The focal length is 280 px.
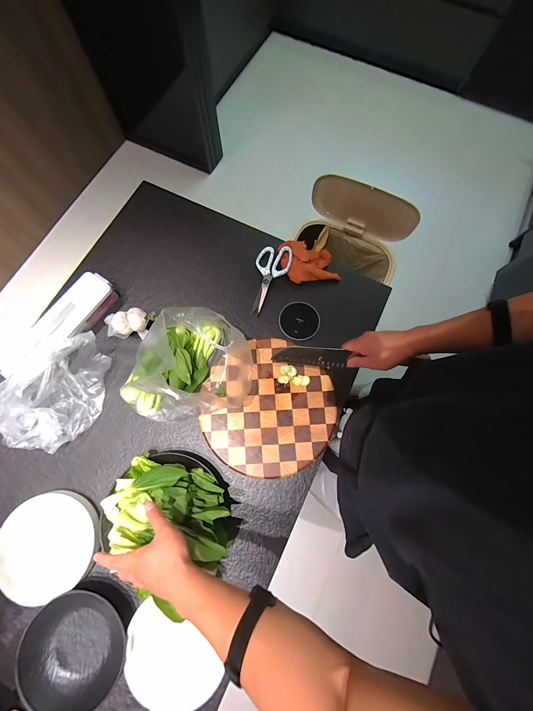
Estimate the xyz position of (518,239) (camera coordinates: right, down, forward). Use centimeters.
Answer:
(166.5, -76.4, 183.2)

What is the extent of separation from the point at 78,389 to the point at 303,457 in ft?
1.802

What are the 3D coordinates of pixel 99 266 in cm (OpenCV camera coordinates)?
(-45.3, -24.0, 75.2)

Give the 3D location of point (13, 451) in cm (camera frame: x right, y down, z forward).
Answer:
(-57.6, 21.9, 63.1)

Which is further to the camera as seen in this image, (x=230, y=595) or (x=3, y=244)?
(x=3, y=244)

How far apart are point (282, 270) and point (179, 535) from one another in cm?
61.1

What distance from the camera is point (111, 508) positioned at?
1.826ft

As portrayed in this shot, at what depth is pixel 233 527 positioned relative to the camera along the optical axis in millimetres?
607

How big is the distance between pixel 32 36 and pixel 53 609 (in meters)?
2.094

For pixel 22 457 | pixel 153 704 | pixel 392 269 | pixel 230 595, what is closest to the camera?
pixel 230 595

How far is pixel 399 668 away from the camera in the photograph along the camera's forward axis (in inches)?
40.36

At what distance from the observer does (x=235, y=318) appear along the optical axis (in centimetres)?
73.0

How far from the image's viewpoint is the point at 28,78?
1.281 metres

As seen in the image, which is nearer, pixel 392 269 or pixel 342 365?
pixel 342 365

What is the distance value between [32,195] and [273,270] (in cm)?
166.6

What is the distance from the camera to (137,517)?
1.634 ft

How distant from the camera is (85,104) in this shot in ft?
5.264

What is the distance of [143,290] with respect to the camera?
750mm

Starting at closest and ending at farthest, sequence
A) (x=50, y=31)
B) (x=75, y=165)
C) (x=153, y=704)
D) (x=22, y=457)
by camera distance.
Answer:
(x=153, y=704), (x=22, y=457), (x=50, y=31), (x=75, y=165)

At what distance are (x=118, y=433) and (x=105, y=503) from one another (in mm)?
153

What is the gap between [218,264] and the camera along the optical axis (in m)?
0.760

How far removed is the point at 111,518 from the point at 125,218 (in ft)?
2.617

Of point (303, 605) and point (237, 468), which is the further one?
point (303, 605)
